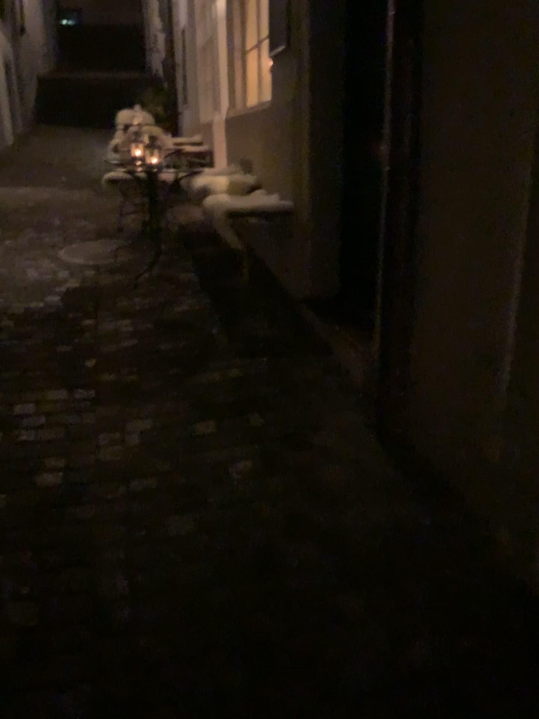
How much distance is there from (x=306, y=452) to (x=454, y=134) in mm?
1180

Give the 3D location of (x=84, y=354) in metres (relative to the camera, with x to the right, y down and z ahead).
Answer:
(-0.94, 0.01, 3.09)

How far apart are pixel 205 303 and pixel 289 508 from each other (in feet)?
6.49

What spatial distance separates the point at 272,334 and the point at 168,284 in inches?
46.7

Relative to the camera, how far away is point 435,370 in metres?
2.00

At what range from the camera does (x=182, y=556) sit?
5.85 ft

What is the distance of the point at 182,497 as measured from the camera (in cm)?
203

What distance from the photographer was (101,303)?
3797 millimetres

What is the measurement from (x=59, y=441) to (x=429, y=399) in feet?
4.60

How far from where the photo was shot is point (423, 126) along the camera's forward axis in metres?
1.91

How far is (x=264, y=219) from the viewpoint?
3926 millimetres

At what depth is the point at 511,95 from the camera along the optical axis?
4.84ft

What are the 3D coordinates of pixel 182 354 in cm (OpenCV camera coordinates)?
(-44, 1, 307)

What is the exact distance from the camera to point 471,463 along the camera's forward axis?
1848mm

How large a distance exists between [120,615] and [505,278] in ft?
4.38

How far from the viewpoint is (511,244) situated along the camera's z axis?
152cm

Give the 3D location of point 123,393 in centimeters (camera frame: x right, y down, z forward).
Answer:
(-65, 19, 271)
